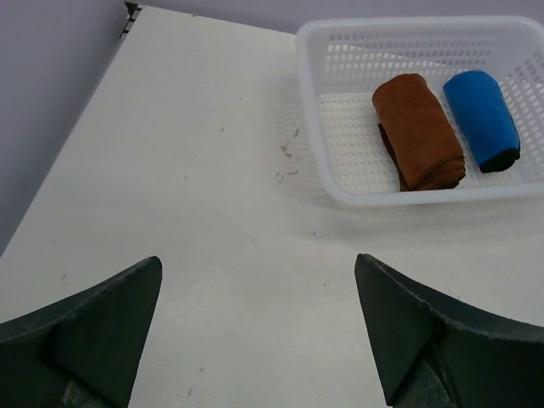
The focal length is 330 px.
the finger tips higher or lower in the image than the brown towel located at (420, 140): lower
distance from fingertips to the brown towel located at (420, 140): 33.2 centimeters
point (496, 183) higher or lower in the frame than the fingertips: higher
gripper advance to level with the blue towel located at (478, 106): 31.7 centimeters
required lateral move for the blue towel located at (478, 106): right
